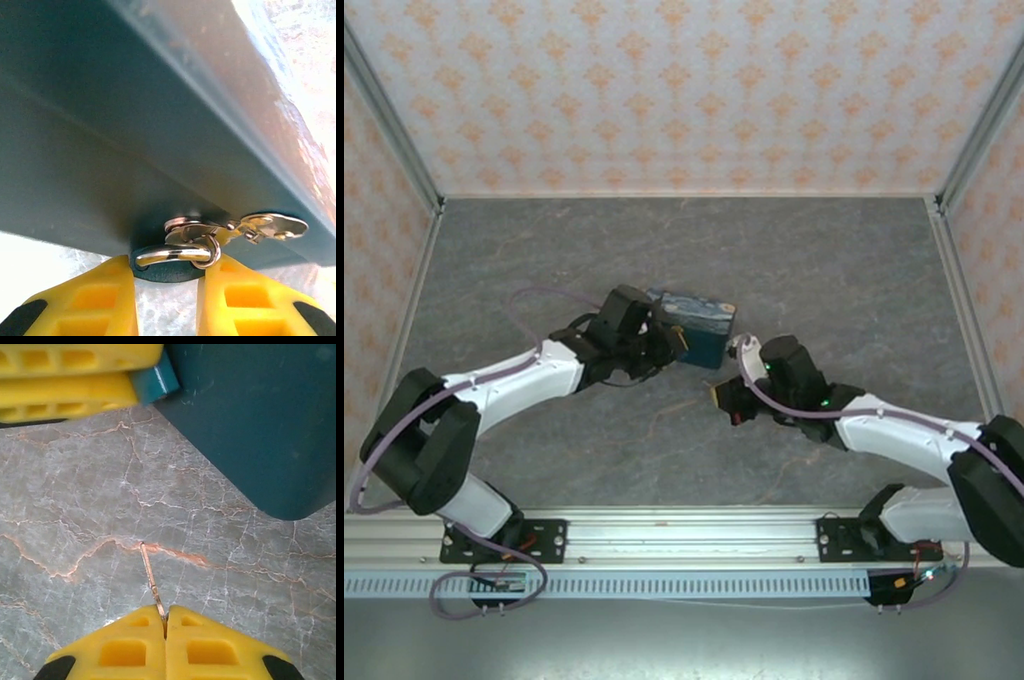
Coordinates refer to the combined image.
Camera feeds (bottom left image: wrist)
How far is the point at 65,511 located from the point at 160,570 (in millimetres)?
101

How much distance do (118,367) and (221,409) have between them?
1.41 inches

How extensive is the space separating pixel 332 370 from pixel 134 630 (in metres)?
0.075

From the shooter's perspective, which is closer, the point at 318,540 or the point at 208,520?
the point at 318,540

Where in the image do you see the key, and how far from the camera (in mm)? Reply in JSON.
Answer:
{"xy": [151, 577], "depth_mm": 183}

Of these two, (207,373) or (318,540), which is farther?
(318,540)

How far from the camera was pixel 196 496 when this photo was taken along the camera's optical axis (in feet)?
0.629

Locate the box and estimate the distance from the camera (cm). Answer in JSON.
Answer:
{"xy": [289, 409], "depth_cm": 7.6}

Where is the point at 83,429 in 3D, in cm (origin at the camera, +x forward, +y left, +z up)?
(26.1, 7.3, 7.2)

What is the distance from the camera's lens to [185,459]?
0.204 metres

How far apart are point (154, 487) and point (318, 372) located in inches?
5.85

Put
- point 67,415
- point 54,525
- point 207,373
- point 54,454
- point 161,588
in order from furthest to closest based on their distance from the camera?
point 54,454
point 54,525
point 161,588
point 67,415
point 207,373

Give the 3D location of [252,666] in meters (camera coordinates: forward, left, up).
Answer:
(0.061, -0.017, -0.031)

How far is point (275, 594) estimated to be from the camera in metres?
0.154

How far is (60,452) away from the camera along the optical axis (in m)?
0.266

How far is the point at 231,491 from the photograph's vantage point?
7.16 inches

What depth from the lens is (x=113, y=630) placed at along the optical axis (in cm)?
7.6

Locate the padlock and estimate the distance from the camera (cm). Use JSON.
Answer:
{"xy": [152, 383], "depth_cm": 11.3}

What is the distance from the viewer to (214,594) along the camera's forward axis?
0.168m

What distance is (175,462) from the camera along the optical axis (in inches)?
8.15
